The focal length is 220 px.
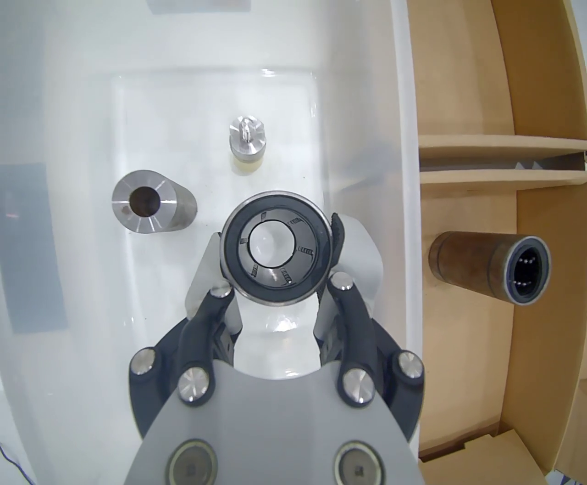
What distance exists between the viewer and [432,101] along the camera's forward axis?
202 mm

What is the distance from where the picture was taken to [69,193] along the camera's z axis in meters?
0.166

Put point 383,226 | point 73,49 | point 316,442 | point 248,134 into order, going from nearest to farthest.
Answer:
point 316,442, point 383,226, point 248,134, point 73,49

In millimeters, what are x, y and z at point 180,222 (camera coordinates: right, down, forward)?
(-75, -8, 154)

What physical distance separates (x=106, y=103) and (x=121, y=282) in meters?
0.145

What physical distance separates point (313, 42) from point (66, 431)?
41.5 centimetres

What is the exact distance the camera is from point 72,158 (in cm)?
16.5

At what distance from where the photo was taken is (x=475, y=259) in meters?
0.162

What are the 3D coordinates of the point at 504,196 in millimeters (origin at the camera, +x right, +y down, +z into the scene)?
(232, -39, 219)

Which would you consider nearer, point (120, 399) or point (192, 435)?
point (192, 435)

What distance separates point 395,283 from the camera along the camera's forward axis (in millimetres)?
108

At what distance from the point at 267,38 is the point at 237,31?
1.01 inches

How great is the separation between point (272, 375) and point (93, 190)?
217 mm

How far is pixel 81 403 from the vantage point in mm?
177

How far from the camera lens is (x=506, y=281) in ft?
0.459

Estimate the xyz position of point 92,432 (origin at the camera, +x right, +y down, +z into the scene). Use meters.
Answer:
(-0.177, 0.182, 0.180)

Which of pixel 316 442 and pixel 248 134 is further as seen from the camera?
pixel 248 134

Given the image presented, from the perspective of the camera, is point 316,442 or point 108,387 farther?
point 108,387

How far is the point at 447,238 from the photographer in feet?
0.651

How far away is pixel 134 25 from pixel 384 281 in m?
0.272

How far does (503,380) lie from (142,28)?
514 millimetres

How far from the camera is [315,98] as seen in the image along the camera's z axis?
0.605 ft

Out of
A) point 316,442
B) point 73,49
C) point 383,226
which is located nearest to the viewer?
point 316,442
